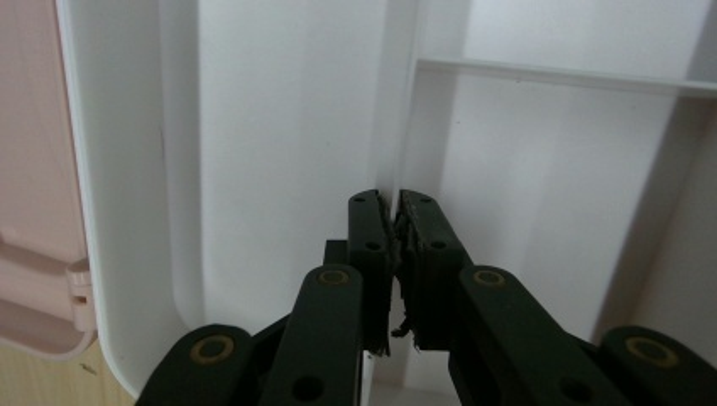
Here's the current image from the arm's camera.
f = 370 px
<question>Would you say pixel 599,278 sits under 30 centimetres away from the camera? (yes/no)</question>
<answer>yes</answer>
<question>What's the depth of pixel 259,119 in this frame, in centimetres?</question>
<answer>The depth is 18.0 centimetres.</answer>
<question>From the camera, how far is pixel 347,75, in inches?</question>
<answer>It's 6.5 inches away.</answer>
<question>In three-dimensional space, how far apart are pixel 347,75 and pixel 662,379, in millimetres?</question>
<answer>Straight line: 148 millimetres.</answer>
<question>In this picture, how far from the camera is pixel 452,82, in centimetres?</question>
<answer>Roughly 16.1 centimetres from the viewpoint.</answer>
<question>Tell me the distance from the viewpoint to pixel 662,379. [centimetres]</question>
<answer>It's roughly 5.1 centimetres from the lens.</answer>
